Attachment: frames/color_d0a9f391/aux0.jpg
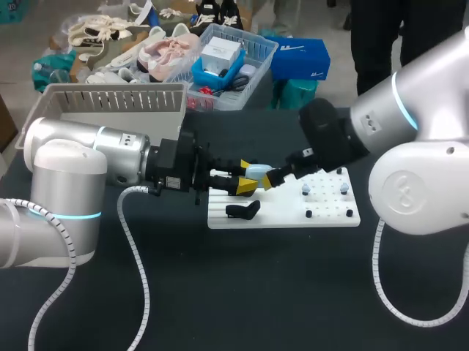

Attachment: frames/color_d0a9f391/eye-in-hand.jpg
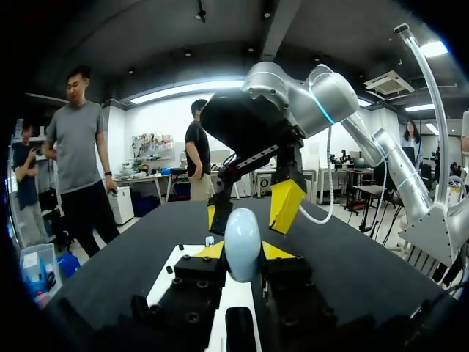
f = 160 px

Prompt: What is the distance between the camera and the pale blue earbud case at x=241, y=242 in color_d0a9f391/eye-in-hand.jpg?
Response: 0.09m

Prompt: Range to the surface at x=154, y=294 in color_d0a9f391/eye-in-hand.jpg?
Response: 0.16m

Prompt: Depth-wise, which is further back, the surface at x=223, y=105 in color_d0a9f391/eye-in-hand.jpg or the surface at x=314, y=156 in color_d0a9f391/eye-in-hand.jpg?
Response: The surface at x=314, y=156 in color_d0a9f391/eye-in-hand.jpg

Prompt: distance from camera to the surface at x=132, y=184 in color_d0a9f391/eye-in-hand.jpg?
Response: 2.72m

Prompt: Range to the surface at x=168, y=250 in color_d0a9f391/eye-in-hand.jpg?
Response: 0.31m

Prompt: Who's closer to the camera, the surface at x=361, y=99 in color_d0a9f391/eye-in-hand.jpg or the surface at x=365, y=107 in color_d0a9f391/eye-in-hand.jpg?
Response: The surface at x=361, y=99 in color_d0a9f391/eye-in-hand.jpg

